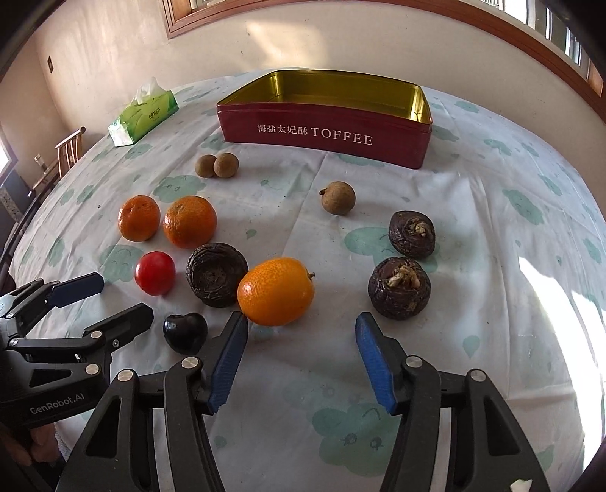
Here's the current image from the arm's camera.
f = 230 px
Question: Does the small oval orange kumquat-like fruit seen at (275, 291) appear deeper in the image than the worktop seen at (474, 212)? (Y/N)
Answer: N

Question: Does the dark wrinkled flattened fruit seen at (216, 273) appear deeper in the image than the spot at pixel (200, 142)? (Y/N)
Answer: N

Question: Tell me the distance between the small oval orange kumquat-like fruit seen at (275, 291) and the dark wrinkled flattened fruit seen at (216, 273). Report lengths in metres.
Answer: Roughly 0.041 metres in a straight line.

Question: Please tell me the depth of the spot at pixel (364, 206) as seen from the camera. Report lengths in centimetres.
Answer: The camera is 17.5 centimetres from the spot at pixel (364, 206).

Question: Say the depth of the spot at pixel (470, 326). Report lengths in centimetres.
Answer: The camera is 11.4 centimetres from the spot at pixel (470, 326).

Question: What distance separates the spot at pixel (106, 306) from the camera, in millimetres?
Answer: Approximately 141 millimetres.

